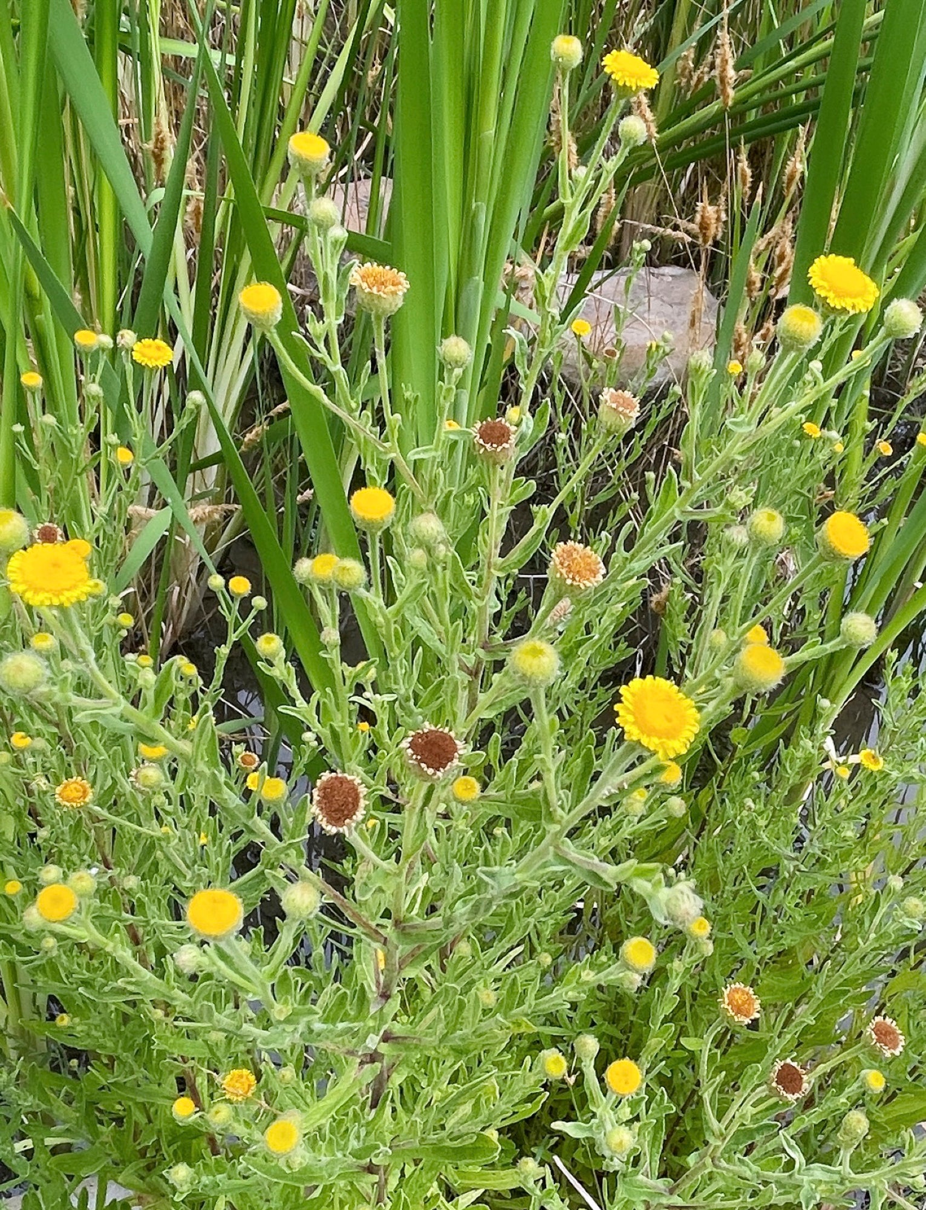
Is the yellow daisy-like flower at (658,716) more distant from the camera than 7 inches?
Yes.
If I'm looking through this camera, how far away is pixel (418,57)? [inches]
Approximately 15.4 inches.
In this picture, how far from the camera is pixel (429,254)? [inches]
Approximately 16.2 inches.
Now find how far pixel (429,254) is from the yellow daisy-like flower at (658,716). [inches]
Approximately 6.8 inches.
